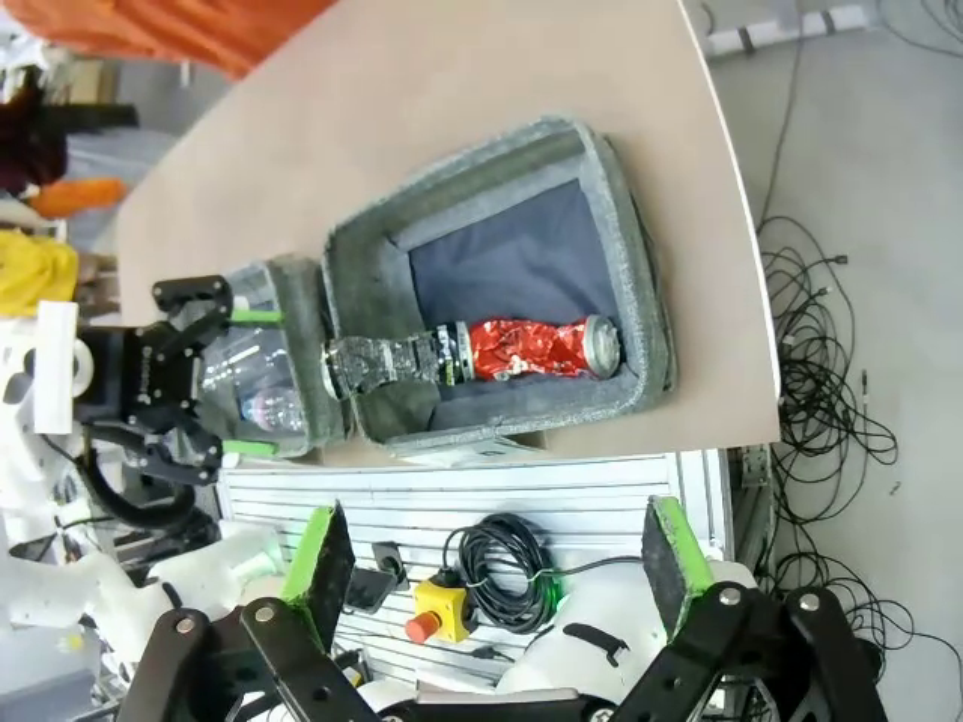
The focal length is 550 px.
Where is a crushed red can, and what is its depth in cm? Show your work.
Position in the image: (509, 349)
Endpoints: (543, 323), (544, 374)
Size in pixels = √((544 − 543)² + (374 − 323)²) = 51 px
Real size ≈ 4.3 cm
Distance = focal length × real size ÷ size in pixels = 550 × 4.3 ÷ 51 = 46.4 cm
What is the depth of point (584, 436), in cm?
46.5
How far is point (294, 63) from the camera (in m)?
0.631
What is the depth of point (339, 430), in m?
0.602
